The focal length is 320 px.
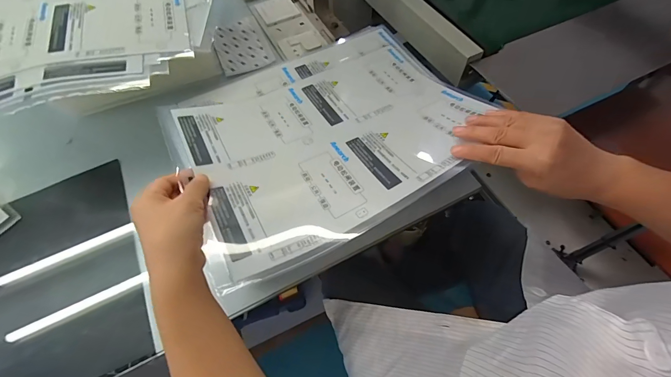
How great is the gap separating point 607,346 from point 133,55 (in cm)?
58.1

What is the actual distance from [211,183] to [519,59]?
25.23 inches

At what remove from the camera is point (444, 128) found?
411 millimetres

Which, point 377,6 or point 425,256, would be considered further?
point 377,6

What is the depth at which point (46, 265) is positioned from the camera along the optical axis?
44.89 inches

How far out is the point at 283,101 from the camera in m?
0.478

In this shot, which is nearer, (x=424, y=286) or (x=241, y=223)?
(x=241, y=223)

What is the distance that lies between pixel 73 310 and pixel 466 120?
1.296 m

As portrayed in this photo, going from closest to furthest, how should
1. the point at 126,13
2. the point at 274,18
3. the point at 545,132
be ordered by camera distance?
the point at 545,132, the point at 126,13, the point at 274,18

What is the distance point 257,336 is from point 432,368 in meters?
0.660

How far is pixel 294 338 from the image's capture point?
96.0 cm

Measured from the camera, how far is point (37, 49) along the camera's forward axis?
1.424 ft

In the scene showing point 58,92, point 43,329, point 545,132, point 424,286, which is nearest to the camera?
point 545,132

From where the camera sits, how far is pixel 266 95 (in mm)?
488

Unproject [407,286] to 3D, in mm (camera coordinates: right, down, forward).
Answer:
(139, 187, 618)

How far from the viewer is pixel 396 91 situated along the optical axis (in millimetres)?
482

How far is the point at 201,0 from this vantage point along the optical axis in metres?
0.493

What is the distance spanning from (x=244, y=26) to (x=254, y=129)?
0.422 metres

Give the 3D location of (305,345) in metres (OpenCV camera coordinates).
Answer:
(-0.089, 0.468, 0.963)

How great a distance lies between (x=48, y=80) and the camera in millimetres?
411

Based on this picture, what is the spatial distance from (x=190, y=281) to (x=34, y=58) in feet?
1.329

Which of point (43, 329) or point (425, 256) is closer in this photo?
point (425, 256)

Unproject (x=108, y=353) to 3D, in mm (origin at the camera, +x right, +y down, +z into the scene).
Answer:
(-743, 541, 1054)
